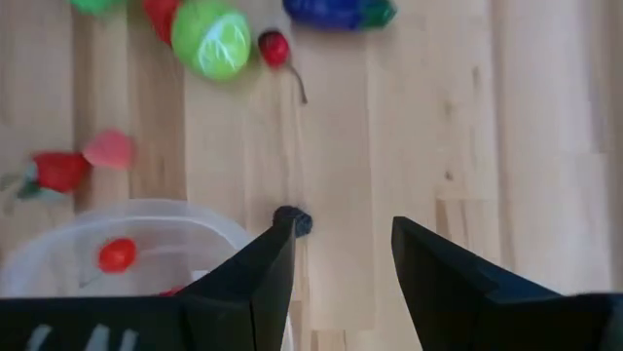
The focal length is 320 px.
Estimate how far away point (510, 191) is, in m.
0.223
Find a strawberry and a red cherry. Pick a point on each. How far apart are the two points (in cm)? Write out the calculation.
Strawberry: pixel (63, 167), depth ≈ 21.5 cm
Red cherry: pixel (118, 253), depth ≈ 22.0 cm
Gap in the image plane ≈ 6.9 cm
Depth gap = 22.0 − 21.5 = 0.5 cm
Straight-line distance = √(gap in the image plane² + depth gap²) = √(6.9² + 0.5²) = 6.9 cm
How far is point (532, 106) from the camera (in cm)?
22.4
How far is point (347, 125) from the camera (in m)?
0.232
